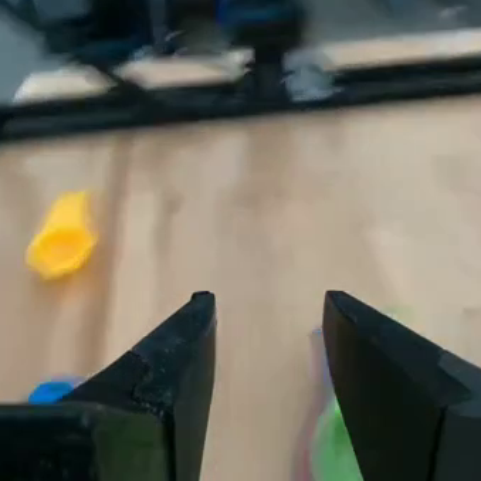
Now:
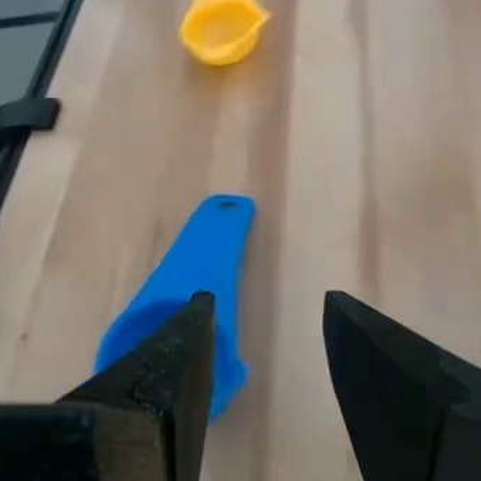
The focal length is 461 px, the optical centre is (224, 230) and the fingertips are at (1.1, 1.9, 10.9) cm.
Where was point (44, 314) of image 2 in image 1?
out of view
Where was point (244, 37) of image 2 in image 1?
[81, 253]
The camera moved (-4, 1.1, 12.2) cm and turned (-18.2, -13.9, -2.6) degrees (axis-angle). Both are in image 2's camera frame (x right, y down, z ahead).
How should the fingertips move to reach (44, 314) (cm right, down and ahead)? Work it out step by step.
In image 1: out of view, so can't triangulate
Depth: about 25.4 cm
Right of the camera = (x - centre x) * depth / focal length = (44 - 224) * 25.4 / 461 = -9.9 cm
Down from the camera = (y - centre y) * depth / focal length = (314 - 230) * 25.4 / 461 = 4.6 cm
Offset = (right, down, depth) - fingertips = (-9.9, 4.6, 25.4) - (1.1, 1.9, 10.9) = (-11.0, 2.7, 14.5) cm
If I closed now, would that point be between the fingertips? no
